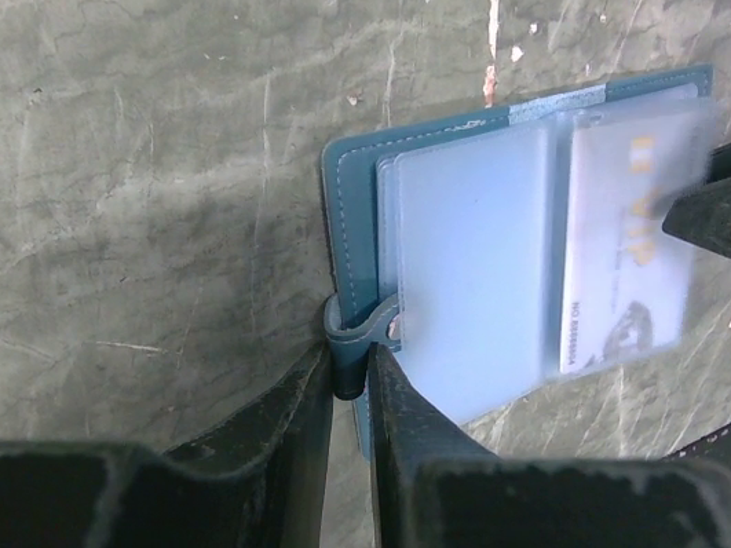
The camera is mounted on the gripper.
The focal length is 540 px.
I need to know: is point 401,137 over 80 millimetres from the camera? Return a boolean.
True

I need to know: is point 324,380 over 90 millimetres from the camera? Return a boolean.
True

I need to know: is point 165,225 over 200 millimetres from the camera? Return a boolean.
False

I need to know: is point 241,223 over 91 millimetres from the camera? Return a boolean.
True

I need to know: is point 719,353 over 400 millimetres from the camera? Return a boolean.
False

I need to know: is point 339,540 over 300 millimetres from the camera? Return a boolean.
False

